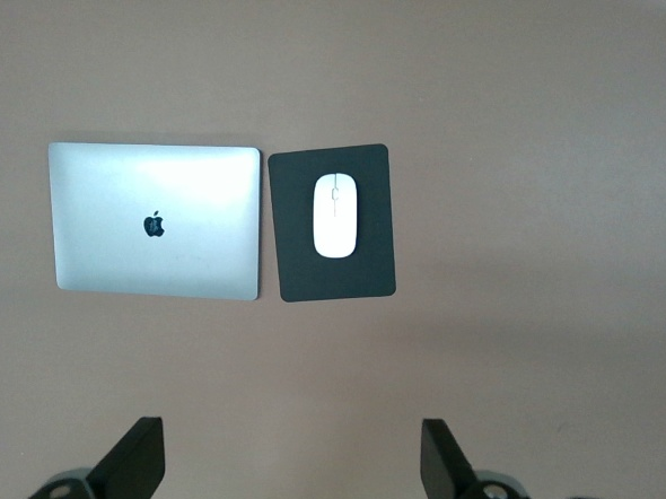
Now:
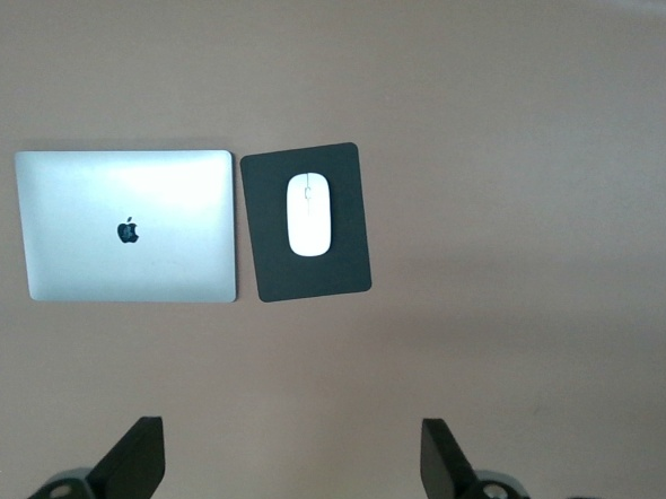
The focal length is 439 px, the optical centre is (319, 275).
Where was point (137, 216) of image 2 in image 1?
[163, 210]
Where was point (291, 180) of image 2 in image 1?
[319, 180]
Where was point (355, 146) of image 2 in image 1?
[385, 147]
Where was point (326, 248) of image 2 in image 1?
[351, 250]
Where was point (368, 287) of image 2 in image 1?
[392, 291]
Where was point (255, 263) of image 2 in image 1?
[279, 262]
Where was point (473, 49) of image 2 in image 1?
[512, 51]
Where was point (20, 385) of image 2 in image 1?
[44, 371]
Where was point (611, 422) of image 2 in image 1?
[640, 444]
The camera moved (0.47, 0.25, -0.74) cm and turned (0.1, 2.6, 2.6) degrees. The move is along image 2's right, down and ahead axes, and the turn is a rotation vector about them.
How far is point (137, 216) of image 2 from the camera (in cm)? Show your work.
Match in image 1: (163, 210)
Lens distortion: small
Corrected for the turn = (163, 210) rotated by (-0.1, -2.6, -2.6) degrees = (137, 217)
Disparity in y = 217 - 216 = 1 px, too small to triangulate
Depth ≈ 61.4 cm
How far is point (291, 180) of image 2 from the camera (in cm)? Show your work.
Match in image 1: (319, 180)
Lens distortion: small
Corrected for the turn = (319, 180) rotated by (-0.1, -2.6, -2.6) degrees = (295, 181)
Disparity in x = 295 - 291 = 4 px, too small to triangulate
Depth ≈ 59.9 cm
